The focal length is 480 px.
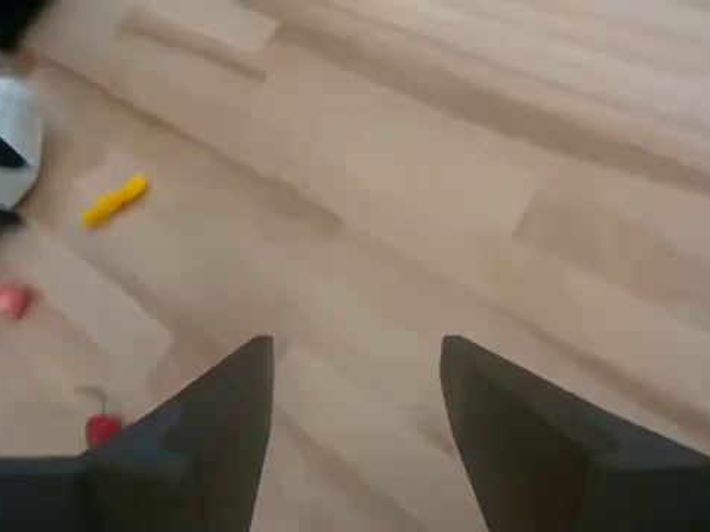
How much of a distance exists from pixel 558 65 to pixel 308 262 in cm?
23.5

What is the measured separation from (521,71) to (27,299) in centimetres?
44.5

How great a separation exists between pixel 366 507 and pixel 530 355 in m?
0.136

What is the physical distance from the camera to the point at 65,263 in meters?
0.395

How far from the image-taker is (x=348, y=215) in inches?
14.00

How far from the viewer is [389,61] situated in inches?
15.52

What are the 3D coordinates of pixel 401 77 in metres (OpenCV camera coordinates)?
(0.037, -0.151, 0.387)

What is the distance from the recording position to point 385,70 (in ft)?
1.287

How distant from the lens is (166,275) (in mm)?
370

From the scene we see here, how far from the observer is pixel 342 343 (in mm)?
325

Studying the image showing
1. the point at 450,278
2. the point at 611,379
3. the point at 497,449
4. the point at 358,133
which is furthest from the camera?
the point at 358,133

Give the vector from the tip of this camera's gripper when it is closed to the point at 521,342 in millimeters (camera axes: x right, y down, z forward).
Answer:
(100, 28, 194)

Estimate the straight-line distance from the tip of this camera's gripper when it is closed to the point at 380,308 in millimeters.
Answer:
219

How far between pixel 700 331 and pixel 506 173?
0.488ft

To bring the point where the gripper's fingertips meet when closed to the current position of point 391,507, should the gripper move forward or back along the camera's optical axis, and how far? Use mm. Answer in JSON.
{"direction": "forward", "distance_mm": 177}

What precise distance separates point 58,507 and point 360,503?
0.288 metres

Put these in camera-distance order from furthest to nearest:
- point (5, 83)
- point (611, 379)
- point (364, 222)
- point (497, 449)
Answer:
point (5, 83), point (364, 222), point (611, 379), point (497, 449)

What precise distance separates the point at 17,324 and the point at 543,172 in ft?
1.433

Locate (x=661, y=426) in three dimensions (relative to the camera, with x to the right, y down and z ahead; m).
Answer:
(0.169, 0.089, 0.276)

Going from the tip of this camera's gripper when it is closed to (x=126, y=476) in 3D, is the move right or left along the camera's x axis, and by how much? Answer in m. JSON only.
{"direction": "left", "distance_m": 0.021}

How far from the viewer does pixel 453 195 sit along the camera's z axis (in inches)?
13.60

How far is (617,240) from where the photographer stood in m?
0.315

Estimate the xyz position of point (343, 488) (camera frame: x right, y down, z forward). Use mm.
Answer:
(-7, 138, 295)

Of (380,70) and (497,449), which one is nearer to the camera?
(497,449)

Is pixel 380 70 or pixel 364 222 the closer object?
pixel 364 222

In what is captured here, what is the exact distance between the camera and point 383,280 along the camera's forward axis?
334 millimetres
